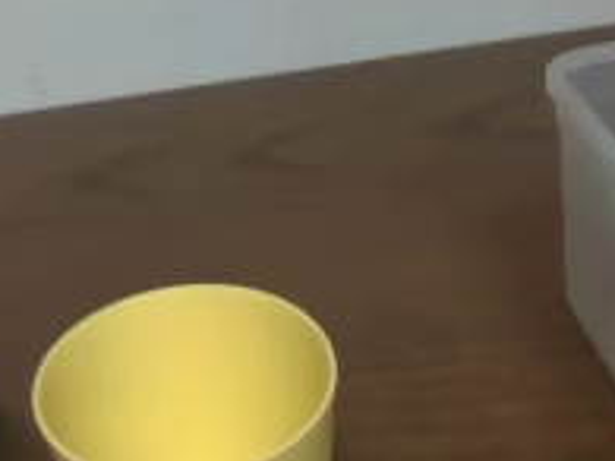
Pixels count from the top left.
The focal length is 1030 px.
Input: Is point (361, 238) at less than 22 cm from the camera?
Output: no
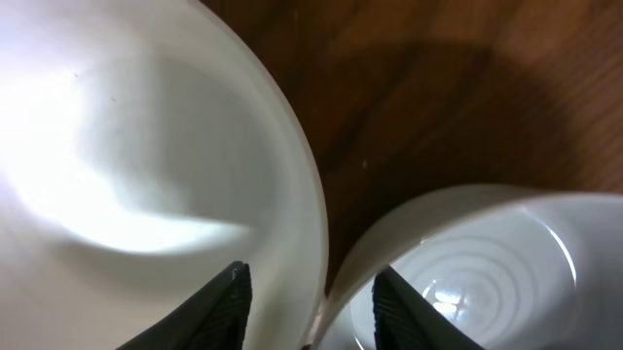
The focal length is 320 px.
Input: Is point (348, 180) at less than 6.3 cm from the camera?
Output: no
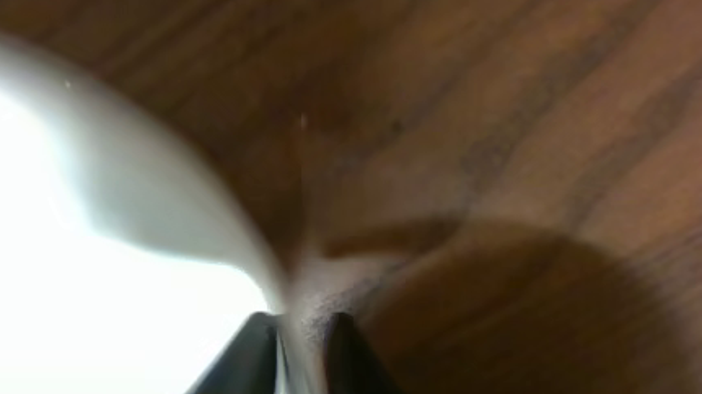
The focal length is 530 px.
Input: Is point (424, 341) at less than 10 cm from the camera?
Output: no
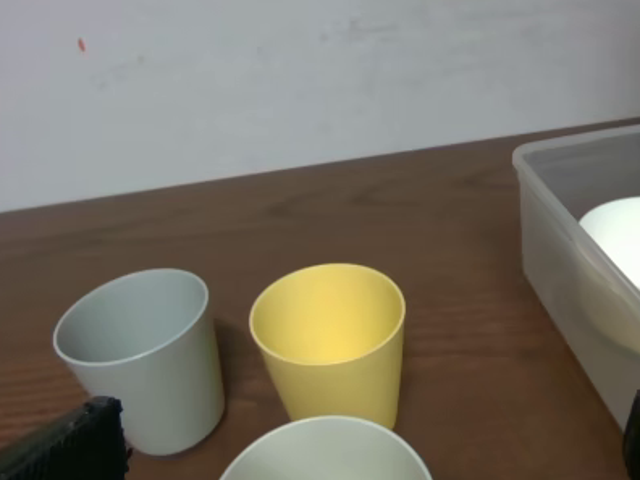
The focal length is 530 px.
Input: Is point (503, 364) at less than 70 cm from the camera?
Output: yes
